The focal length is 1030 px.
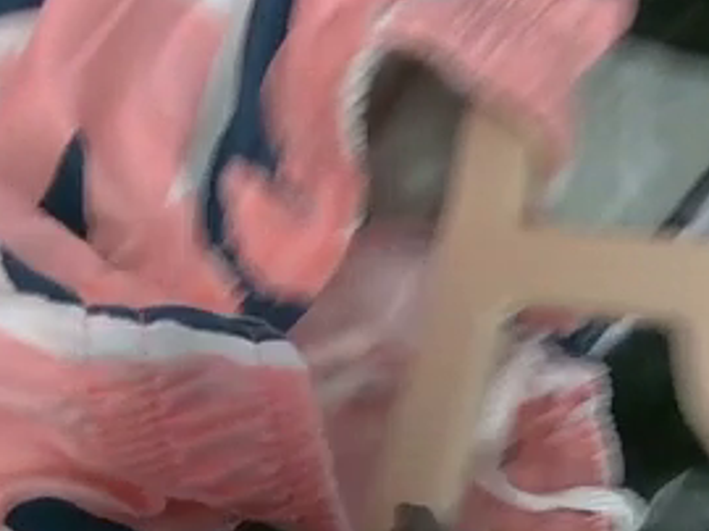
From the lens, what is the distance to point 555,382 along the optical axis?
0.215 m

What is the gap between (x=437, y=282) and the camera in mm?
206

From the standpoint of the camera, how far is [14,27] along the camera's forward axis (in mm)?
267

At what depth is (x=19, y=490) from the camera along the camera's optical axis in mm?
147

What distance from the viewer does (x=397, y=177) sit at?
9.16 inches

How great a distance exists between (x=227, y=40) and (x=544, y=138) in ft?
0.285

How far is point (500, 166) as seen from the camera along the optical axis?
209 mm

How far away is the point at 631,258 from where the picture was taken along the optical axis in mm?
187

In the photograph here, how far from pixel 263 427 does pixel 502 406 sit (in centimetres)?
8.2

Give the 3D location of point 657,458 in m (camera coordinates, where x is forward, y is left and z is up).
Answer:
(0.528, -0.160, -0.102)

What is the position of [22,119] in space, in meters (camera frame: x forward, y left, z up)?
(0.254, 0.079, 0.034)

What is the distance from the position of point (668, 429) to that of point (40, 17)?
38.4 cm

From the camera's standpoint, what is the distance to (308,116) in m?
0.233

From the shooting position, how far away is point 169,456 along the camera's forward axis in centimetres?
13.9

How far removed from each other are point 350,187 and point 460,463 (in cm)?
6.7

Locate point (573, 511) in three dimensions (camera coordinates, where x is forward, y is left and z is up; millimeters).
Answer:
(209, -46, -51)
